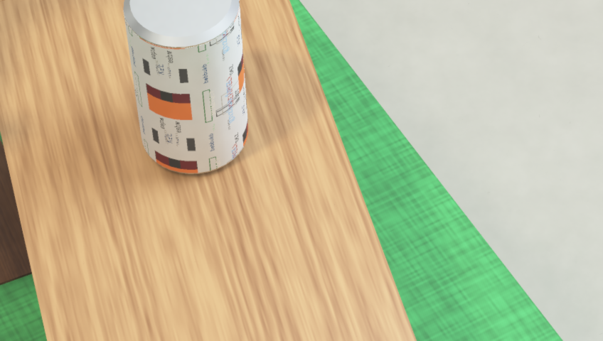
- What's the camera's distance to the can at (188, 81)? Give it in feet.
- About 3.5 feet.
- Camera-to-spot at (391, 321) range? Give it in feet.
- Looks like 3.5 feet.
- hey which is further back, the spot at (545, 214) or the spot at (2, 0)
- The spot at (545, 214) is deeper.
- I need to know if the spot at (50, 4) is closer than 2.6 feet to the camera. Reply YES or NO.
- NO
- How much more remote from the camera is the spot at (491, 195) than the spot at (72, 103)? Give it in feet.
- That's about 3.7 feet.
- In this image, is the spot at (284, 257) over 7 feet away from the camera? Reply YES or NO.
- NO
